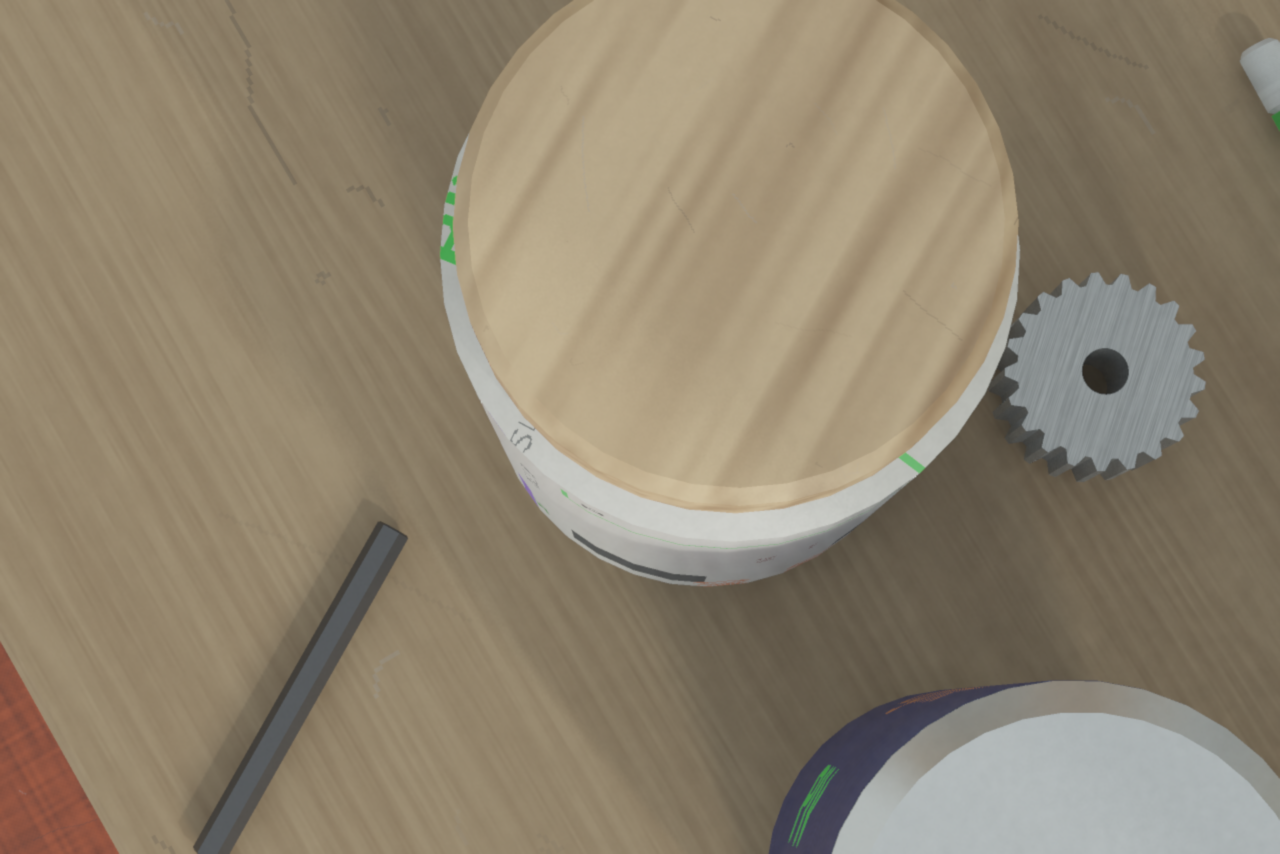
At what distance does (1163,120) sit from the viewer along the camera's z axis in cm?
43.1

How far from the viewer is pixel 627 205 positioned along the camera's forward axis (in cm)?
29.2

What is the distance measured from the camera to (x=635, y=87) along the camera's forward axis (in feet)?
0.965

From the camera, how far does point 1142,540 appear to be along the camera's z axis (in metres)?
0.421

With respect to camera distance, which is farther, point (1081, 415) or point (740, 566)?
point (1081, 415)

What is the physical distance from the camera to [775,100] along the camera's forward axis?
29.4cm

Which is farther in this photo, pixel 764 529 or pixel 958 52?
pixel 958 52

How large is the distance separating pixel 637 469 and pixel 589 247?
28 mm

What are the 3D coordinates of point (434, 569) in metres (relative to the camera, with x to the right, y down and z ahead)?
(-0.036, 0.025, 0.420)

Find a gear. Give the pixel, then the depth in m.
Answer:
[1127,362], 0.406 m

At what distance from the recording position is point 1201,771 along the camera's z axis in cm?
29.6

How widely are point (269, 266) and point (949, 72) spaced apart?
0.557ft

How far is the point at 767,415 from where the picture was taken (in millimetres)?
289

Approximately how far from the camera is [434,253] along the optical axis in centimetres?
42.7

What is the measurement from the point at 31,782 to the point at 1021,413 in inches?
37.69

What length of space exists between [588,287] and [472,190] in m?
0.019

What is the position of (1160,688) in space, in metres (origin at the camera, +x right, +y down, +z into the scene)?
(0.092, 0.046, 0.418)

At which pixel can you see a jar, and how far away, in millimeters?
[728, 272], 291 millimeters

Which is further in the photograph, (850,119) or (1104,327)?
(1104,327)
